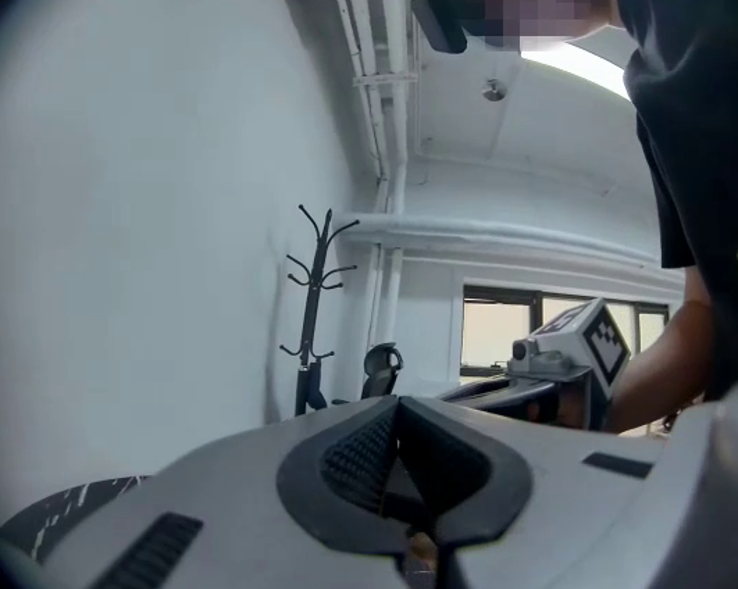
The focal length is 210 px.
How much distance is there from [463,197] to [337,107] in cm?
144.6

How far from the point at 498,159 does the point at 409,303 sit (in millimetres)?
2036

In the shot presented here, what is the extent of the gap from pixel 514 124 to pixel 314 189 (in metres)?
2.175

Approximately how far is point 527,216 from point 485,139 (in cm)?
101.2

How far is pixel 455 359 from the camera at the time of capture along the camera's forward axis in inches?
71.22

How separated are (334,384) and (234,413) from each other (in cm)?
119.4

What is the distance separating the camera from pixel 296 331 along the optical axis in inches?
51.15

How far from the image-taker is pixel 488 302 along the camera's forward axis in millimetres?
2022

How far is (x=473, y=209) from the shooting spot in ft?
6.050

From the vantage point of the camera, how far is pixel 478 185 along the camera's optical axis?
6.215ft

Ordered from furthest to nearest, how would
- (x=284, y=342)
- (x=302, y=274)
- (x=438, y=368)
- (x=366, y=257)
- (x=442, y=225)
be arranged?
1. (x=366, y=257)
2. (x=438, y=368)
3. (x=442, y=225)
4. (x=302, y=274)
5. (x=284, y=342)

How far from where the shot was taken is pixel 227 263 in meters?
0.759

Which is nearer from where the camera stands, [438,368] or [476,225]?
[476,225]

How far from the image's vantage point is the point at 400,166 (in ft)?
5.616

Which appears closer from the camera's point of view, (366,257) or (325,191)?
(325,191)

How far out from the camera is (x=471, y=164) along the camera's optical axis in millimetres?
1970

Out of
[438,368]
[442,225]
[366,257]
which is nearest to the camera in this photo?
[442,225]

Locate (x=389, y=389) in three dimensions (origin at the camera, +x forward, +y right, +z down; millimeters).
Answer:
(1297, 127, 626)

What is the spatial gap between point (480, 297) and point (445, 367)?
839 millimetres

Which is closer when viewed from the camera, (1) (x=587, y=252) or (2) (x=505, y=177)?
(1) (x=587, y=252)

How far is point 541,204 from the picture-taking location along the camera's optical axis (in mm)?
1706

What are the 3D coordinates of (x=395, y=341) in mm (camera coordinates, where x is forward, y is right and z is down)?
(1931, 244, 441)

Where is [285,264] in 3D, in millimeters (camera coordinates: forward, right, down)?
(1145, -467, -166)
